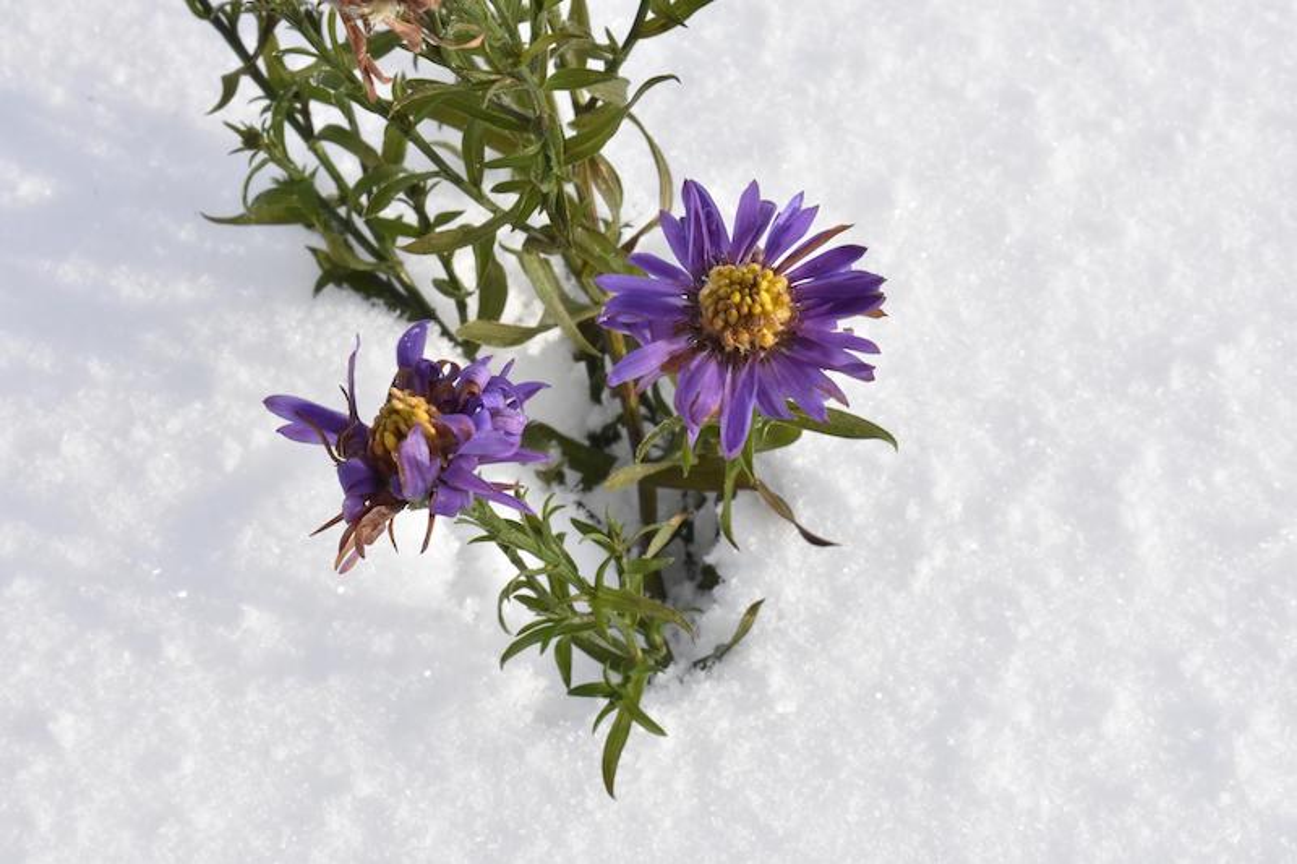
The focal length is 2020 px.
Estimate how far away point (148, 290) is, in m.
0.357
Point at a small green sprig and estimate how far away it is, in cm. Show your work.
Position in the image: (589, 611)
Edges: (530, 514), (660, 735)
Span in the image = sqrt((660 - 530)^2 + (735 - 514)^2) = 256 px
Physical span ≈ 3.9 cm
Distance = focal length * physical span / span in the image = 2020 * 3.9 / 256 = 30.8 cm
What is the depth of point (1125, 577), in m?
0.337
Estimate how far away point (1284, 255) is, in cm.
35.3
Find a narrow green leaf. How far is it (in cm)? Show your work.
Position in the image: (603, 124)
Edges: (563, 159), (673, 75)
Span in the image = sqrt((673 - 563)^2 + (159 - 75)^2) = 138 px
Physical span ≈ 2.1 cm
Distance = focal length * physical span / span in the image = 2020 * 2.1 / 138 = 30.7 cm
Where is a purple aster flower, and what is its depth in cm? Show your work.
Position in the image: (744, 313)
Edges: (602, 320), (881, 303)
Span in the image = sqrt((881 - 602)^2 + (320 - 303)^2) = 280 px
Physical span ≈ 3.7 cm
Distance = focal length * physical span / span in the image = 2020 * 3.7 / 280 = 26.7 cm
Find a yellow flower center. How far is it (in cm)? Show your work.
Position in the image: (744, 307)
Edges: (699, 294), (790, 318)
Span in the image = sqrt((790 - 699)^2 + (318 - 294)^2) = 94 px
Physical span ≈ 1.2 cm
Distance = focal length * physical span / span in the image = 2020 * 1.2 / 94 = 25.8 cm
